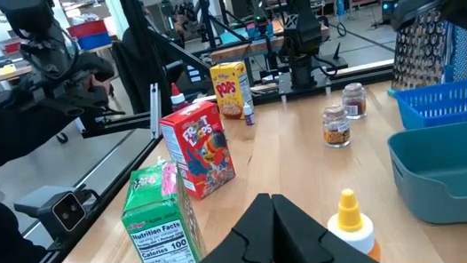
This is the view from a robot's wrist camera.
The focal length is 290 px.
After a quarter turn to the right, which edge would the yellow-capped bottle located at 350,225 be closer to, the bottom or top?
Bottom
Would a small move of the gripper to the camera's left take it farther from the yellow-capped bottle located at 350,225?
Yes
